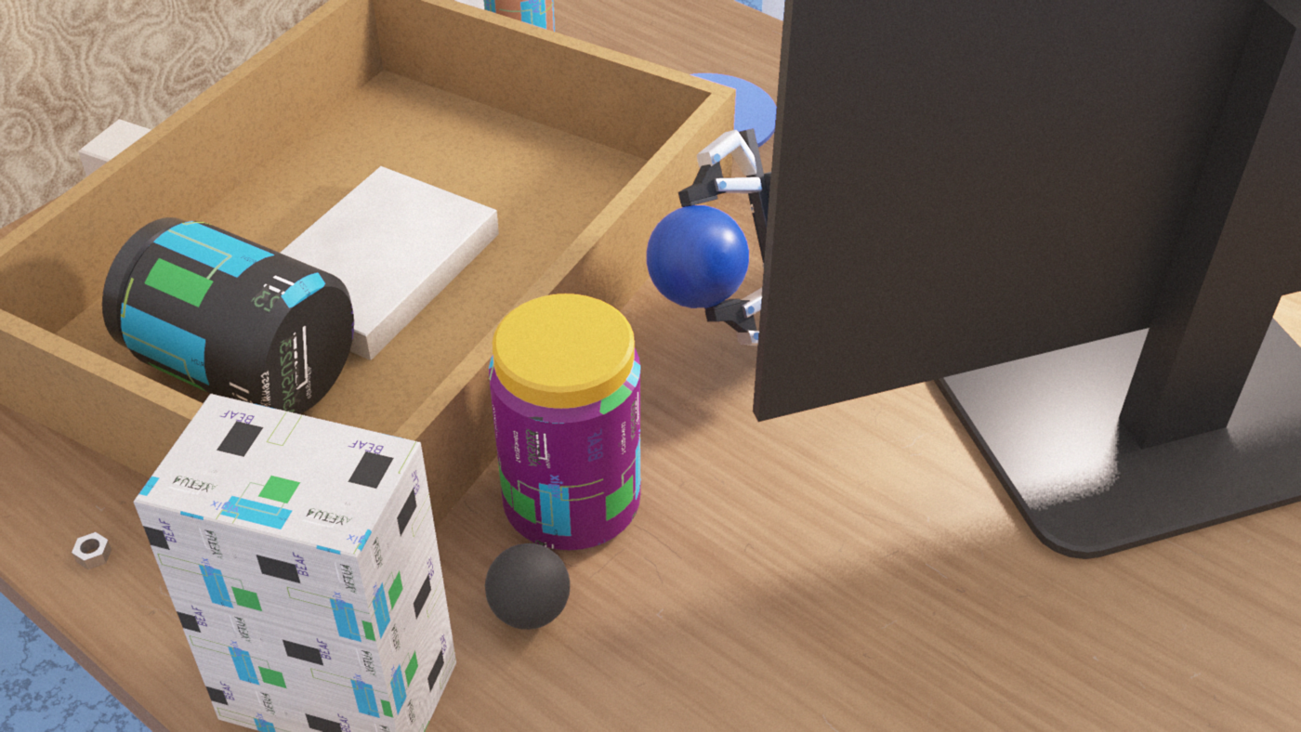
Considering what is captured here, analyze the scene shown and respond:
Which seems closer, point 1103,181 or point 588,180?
point 1103,181

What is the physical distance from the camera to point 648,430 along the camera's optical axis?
827mm

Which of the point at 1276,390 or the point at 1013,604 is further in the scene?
the point at 1276,390

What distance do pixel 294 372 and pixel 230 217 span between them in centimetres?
20.8

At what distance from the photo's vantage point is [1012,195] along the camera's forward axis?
66.9 centimetres

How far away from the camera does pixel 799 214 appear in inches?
24.96

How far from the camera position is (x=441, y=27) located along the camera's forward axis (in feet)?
3.358

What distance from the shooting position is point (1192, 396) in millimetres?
784

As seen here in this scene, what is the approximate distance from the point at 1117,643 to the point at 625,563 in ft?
0.832

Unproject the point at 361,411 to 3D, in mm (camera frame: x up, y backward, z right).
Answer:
(-26, -833, -168)

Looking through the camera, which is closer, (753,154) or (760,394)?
(760,394)

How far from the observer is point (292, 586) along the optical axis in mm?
586

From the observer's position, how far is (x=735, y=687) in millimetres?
706

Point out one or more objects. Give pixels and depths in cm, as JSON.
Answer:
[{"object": "box", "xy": [302, 570], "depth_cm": 57.5}, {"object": "nut", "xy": [90, 544], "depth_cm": 76.2}]

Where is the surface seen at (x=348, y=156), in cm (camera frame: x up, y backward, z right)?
(14.7, -100.6, -21.1)

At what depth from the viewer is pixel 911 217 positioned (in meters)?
0.658

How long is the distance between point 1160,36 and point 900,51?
5.04 inches

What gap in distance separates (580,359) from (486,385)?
0.097 m
